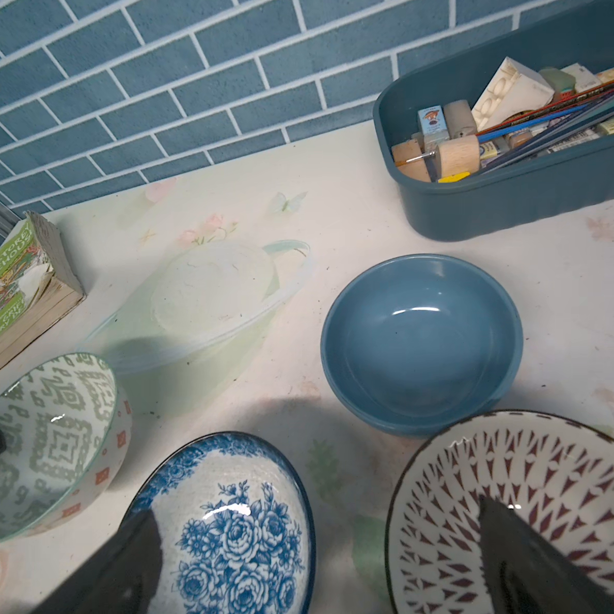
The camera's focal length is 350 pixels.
claw tip to the blue bowl at 422,339 distance (centimetres) = 17.7
the white lattice bowl at 60,414 from gripper fingertips (centimetres) = 26.1
